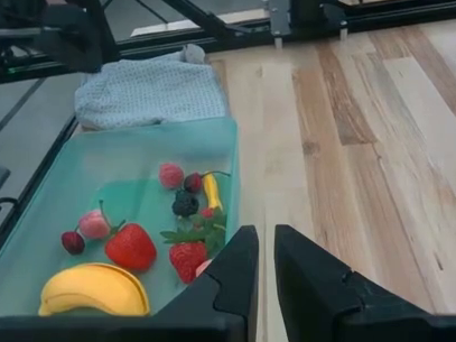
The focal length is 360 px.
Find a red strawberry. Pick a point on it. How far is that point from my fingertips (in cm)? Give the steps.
Where the fingertips would meet: at (265, 237), depth ≈ 10.9 cm
Red strawberry: at (131, 251), depth ≈ 31.8 cm
Forward = object depth - fingertip depth = 31.8 - 10.9 = 20.9 cm
Right of the fingertips ≈ -9.7 cm
Down from the fingertips ≈ 4.9 cm
Distance = √(forward² + right² + down²) = √(20.9² + (-9.7)² + 4.9²) = 23.6 cm
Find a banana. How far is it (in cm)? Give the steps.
Location: (99, 286)
Edge pixels: (43, 289), (143, 289)
Apparent span = 143 - 43 = 100 px
Real span ≈ 8.3 cm
Distance from the camera = focal length × real span / apparent span = 360 × 8.3 / 100 = 29.9 cm
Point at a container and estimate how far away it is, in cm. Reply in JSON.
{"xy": [106, 164], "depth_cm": 41.6}
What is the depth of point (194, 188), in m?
0.380
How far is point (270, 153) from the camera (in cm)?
42.3
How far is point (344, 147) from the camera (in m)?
0.408
